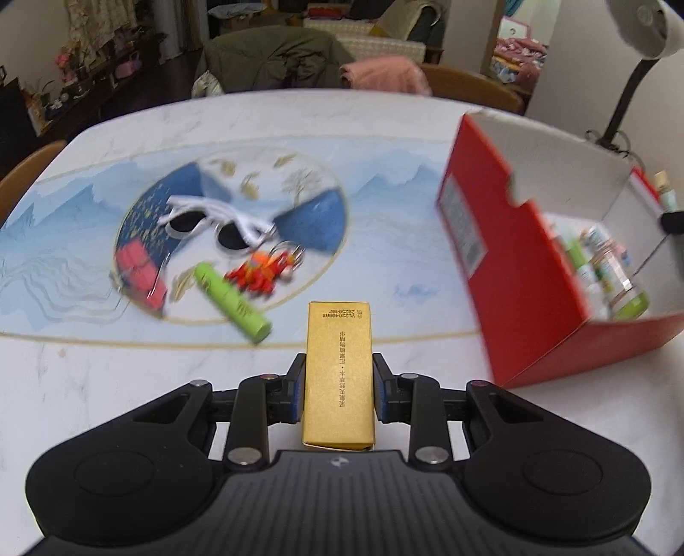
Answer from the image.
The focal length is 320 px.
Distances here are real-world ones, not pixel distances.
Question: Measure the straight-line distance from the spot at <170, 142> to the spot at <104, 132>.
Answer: As the crow flies, the spot at <170, 142> to the spot at <104, 132> is 0.216 m.

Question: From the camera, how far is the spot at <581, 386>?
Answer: Along the camera's viewing axis, the spot at <581, 386> is 0.212 m out.

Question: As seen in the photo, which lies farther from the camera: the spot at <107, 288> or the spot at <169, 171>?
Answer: Comparing the spot at <107, 288> with the spot at <169, 171>, the object at greater depth is the spot at <169, 171>.

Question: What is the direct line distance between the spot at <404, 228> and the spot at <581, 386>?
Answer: The segment joining the spot at <404, 228> and the spot at <581, 386> has a length of 0.229 m.

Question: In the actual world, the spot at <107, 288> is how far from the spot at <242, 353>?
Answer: A string stretched from the spot at <107, 288> to the spot at <242, 353> would measure 0.159 m.

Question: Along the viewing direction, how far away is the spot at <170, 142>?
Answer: The distance from the camera to the spot at <170, 142> is 0.395 m.

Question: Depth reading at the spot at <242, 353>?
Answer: The spot at <242, 353> lies at roughly 0.223 m from the camera.

